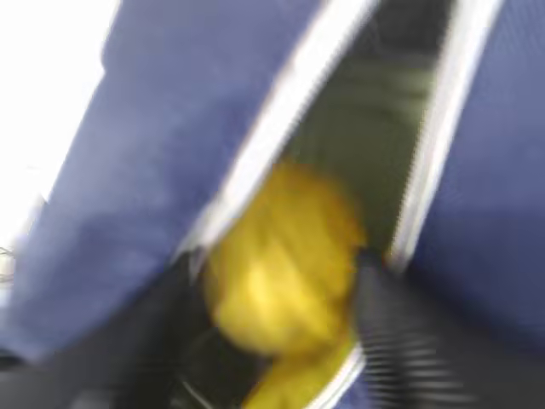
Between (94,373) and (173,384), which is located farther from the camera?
(173,384)

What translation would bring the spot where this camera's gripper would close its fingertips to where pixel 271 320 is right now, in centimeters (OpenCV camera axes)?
(0.0, 0.7, -1.9)

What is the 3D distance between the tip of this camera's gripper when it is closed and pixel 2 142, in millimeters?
530

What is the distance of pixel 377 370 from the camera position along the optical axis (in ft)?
0.306

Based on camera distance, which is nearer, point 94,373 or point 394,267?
point 94,373

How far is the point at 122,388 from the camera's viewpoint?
0.206 feet

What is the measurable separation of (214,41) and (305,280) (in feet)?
0.197

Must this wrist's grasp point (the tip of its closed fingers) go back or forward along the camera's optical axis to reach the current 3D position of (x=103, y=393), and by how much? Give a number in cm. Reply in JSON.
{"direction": "back", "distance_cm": 6.2}

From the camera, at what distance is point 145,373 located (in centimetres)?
7.4

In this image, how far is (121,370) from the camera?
0.065 meters

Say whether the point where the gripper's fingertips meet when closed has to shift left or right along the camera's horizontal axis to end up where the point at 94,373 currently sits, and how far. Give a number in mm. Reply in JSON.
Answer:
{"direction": "left", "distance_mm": 26}

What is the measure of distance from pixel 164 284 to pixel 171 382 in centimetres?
2.1

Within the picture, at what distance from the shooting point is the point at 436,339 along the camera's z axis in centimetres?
7.5

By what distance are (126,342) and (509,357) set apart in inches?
2.55

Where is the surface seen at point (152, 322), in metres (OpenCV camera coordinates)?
(-0.024, 0.026, 0.081)

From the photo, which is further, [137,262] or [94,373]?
[137,262]

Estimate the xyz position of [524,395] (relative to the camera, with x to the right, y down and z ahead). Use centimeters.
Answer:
(3.4, 2.8, 5.7)

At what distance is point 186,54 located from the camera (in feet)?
0.323

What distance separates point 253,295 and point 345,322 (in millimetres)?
24

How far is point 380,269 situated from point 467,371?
3.8cm

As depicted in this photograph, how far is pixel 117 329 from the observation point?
0.258 ft

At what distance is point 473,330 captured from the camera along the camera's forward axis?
78mm

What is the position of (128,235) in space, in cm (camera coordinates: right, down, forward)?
(-3.7, 1.2, 10.6)

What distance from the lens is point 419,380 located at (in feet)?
0.223
